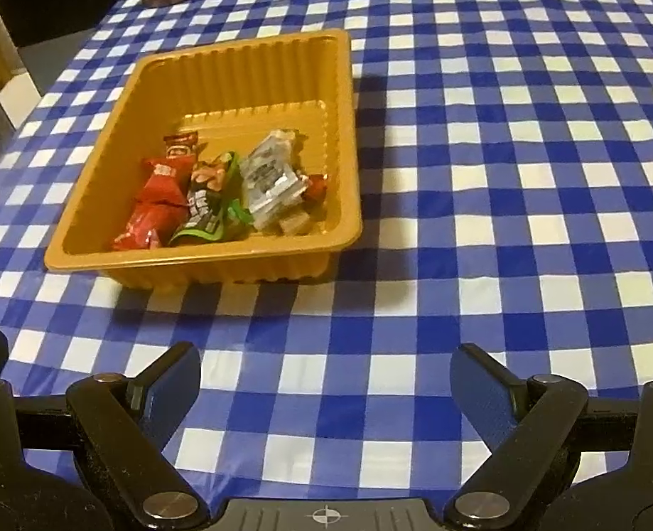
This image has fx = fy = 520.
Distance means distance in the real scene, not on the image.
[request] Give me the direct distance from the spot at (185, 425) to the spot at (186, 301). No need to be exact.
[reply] ~10 centimetres
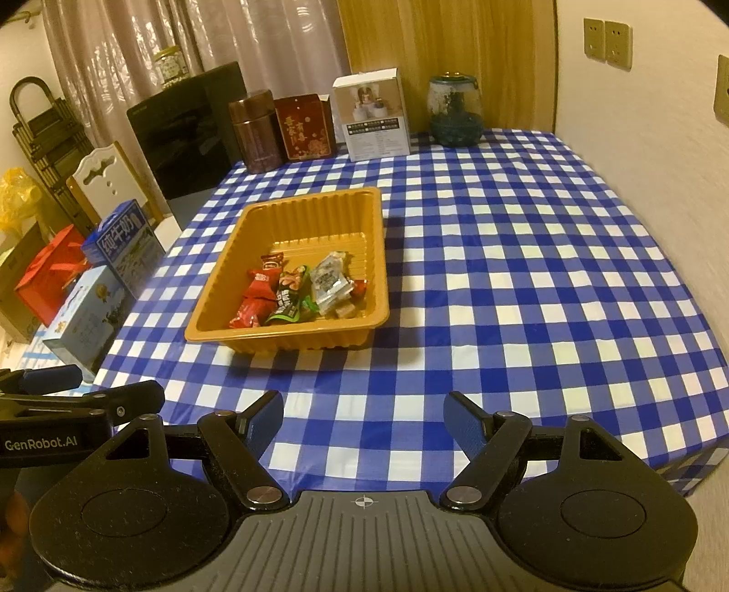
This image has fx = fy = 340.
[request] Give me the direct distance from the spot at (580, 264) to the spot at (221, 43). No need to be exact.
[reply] ~177 centimetres
